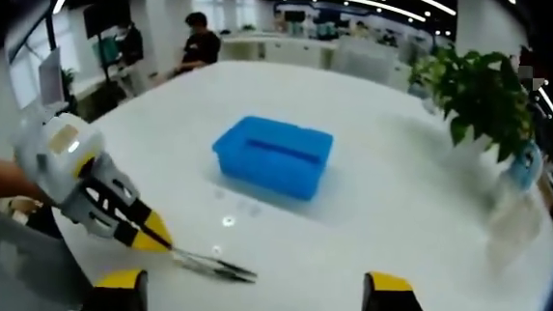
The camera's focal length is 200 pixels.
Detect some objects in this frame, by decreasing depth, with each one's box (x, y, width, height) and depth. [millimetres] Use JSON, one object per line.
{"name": "computer monitor", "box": [284, 11, 22, 11], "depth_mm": 3916}
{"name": "computer monitor", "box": [318, 10, 23, 13], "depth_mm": 3698}
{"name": "blue plastic box", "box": [212, 117, 121, 83], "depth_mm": 368}

